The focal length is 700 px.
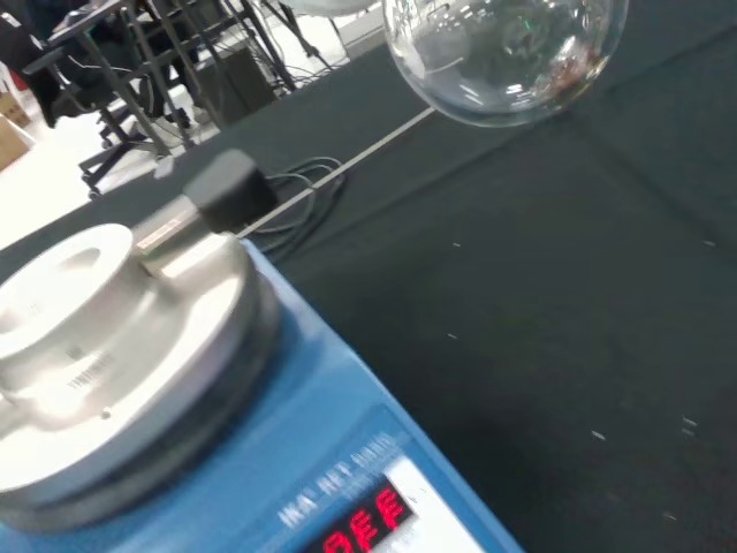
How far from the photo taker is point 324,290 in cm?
42.3

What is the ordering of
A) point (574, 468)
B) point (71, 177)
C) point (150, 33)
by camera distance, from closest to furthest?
point (574, 468), point (150, 33), point (71, 177)

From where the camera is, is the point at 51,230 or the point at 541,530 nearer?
the point at 541,530

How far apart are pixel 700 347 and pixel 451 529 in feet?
0.42

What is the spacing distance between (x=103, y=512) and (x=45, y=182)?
14.218 feet

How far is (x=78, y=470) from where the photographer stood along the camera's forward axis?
23.1cm

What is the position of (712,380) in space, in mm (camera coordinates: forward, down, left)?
(259, 38, -124)

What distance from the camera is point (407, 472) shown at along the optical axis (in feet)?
0.73

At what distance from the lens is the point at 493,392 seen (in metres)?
0.30

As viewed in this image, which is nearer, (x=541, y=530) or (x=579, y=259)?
(x=541, y=530)

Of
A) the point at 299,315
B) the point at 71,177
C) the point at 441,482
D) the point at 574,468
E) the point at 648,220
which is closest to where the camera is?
the point at 441,482

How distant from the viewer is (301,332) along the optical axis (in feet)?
0.95

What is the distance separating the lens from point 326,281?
43.0 cm

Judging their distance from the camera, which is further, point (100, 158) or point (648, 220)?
point (100, 158)

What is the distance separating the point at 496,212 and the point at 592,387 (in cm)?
15.0

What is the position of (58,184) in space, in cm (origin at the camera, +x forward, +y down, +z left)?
(398.2, -52.1, 175.8)

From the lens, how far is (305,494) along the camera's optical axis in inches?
8.95

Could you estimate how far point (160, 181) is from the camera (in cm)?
72.5

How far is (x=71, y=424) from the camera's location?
0.24 metres

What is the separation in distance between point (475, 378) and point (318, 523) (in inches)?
4.56

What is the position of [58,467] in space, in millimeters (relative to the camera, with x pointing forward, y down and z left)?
(230, 61, 102)

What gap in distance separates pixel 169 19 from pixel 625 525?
3.11m

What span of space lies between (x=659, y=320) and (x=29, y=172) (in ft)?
15.84
